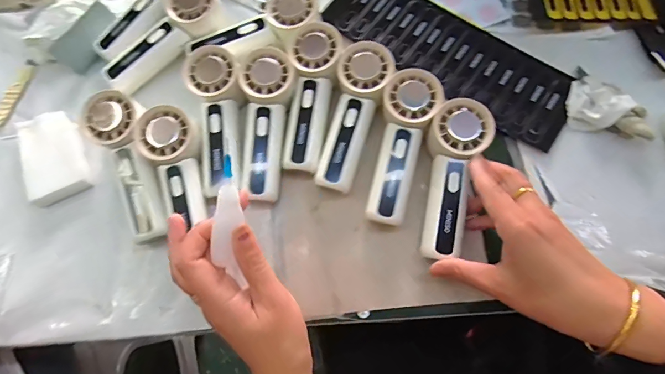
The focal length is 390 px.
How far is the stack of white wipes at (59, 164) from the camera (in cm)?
42.0
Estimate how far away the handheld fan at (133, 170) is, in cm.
39.6
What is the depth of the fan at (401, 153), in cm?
39.6
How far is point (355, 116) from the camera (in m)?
0.382
